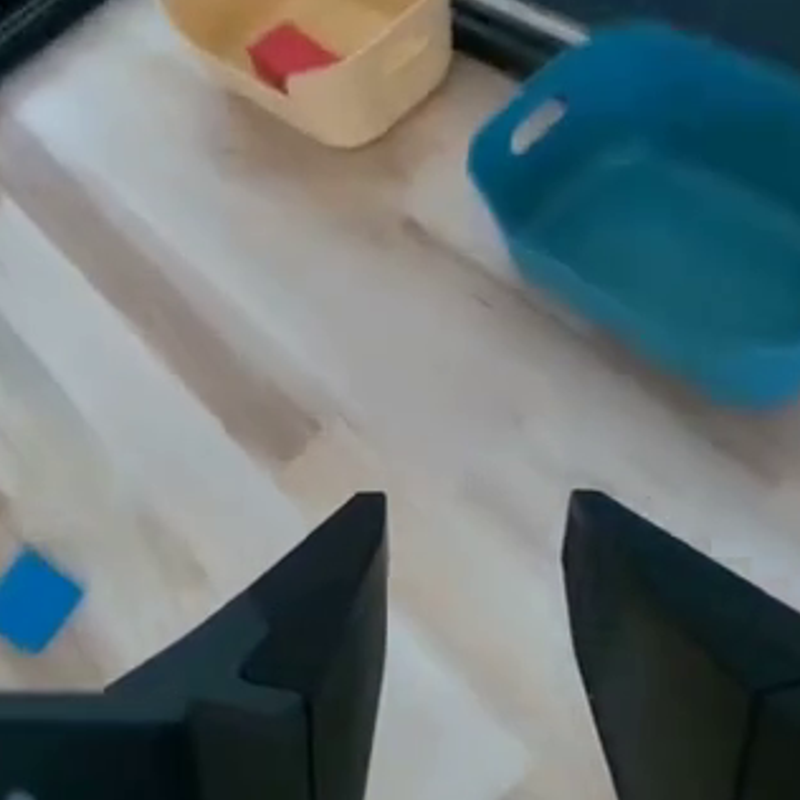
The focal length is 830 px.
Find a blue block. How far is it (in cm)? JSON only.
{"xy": [29, 601], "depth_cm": 33.0}
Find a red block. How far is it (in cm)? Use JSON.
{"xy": [282, 54], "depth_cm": 45.3}
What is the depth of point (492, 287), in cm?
36.3
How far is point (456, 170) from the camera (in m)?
0.403
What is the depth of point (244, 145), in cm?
45.3
